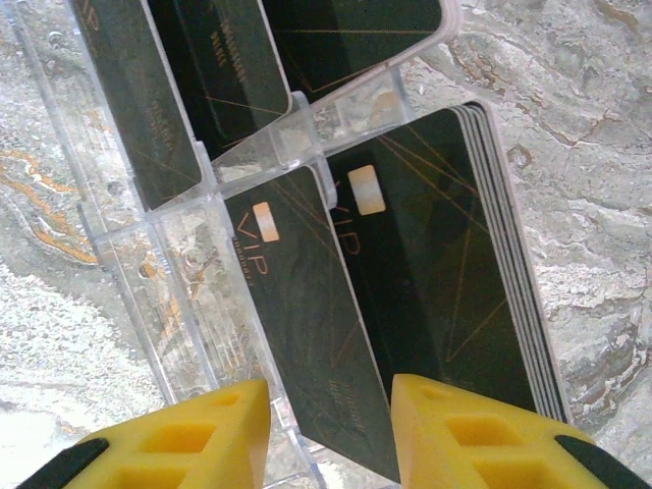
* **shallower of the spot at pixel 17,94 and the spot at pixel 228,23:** the spot at pixel 228,23
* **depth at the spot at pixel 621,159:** 21.2cm
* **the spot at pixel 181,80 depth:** 10.7cm
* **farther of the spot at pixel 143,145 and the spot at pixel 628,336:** the spot at pixel 628,336
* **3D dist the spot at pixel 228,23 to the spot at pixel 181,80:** 2.2cm
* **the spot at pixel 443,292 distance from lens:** 8.3cm
